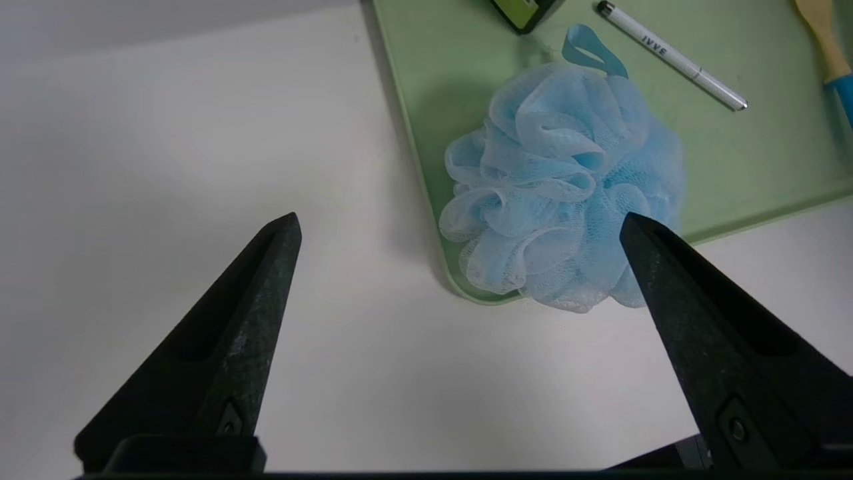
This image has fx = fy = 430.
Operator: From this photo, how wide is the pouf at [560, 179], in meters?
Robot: 0.127 meters
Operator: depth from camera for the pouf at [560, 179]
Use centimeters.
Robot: 20.3 centimeters
